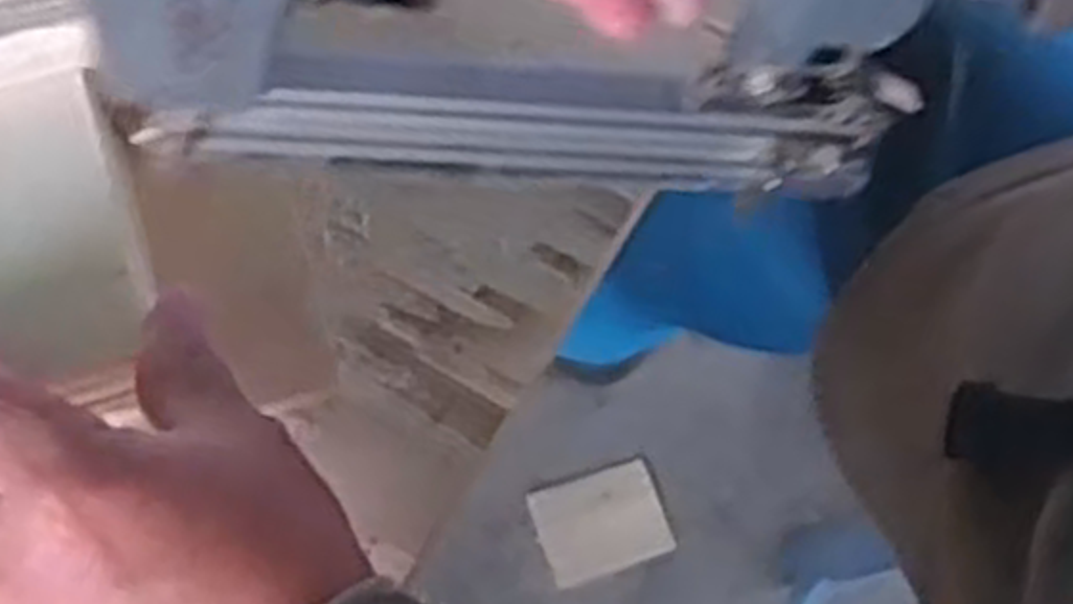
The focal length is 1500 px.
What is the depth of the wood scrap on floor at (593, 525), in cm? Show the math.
Edge pixels: (537, 546), (664, 504)
Physical span ≈ 10.1 cm
Apparent span = √((664 − 537)² + (546 − 504)²) = 134 px
Depth = focal length × physical span / apparent span = 1500 × 10.1 / 134 = 113.1 cm
